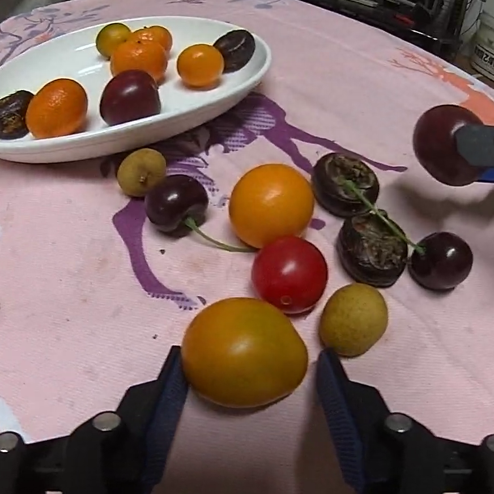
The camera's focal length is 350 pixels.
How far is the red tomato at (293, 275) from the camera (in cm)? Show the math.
Actual size ≈ 2.9 cm
Opposite edges: (258, 252), (322, 294)
Size in pixels = √((322 - 258)² + (294 - 252)²) = 77 px
Depth = focal length × actual size / size in pixels = 350 × 2.9 / 77 = 13.2 cm
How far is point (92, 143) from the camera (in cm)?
15.6
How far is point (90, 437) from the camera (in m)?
0.068
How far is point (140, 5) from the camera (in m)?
0.449
